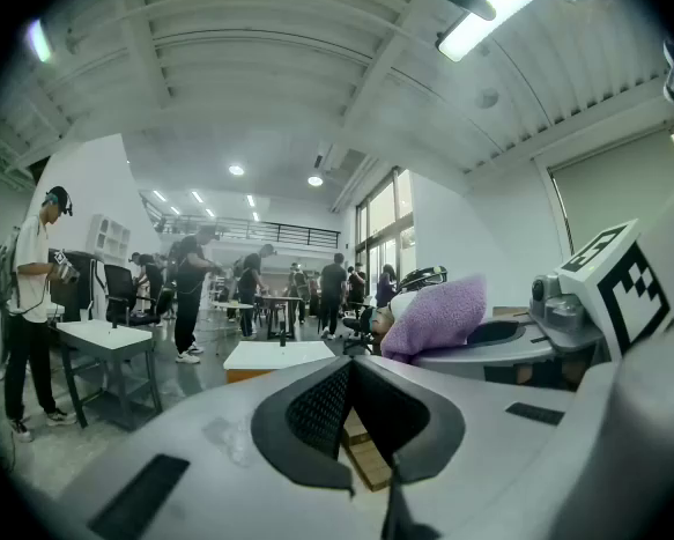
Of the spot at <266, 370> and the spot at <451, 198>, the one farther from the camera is the spot at <451, 198>.
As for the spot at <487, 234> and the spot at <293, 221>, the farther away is the spot at <293, 221>.
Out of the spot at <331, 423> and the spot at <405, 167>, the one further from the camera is the spot at <405, 167>.
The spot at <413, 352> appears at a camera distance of 0.12 m.
